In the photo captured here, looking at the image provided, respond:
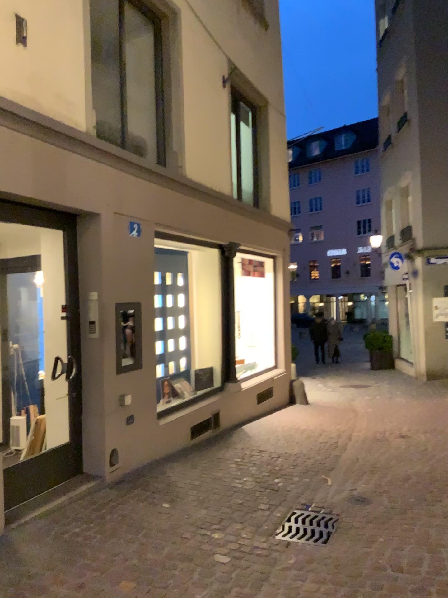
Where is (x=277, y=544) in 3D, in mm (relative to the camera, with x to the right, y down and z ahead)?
(355, 1633, 3199)

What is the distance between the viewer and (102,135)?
4.35m

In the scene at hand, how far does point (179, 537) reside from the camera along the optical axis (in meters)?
3.27

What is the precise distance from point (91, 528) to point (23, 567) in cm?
67

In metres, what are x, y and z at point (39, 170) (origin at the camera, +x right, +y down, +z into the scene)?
(-1.38, -0.92, 3.70)

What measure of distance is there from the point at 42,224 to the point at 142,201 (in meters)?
1.13

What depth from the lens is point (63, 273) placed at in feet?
15.2

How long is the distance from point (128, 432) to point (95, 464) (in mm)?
457

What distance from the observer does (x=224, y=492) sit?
165 inches

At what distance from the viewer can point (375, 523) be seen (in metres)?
3.54

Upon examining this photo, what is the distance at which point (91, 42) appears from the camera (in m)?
4.26

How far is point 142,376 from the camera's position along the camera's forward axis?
192 inches

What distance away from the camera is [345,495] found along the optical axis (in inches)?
163

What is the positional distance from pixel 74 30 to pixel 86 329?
252 centimetres

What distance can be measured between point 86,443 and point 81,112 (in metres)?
2.87

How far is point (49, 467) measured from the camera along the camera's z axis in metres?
4.03

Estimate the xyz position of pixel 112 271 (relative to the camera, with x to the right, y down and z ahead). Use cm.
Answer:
(-104, -20, 460)

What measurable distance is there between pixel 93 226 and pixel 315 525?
298 centimetres
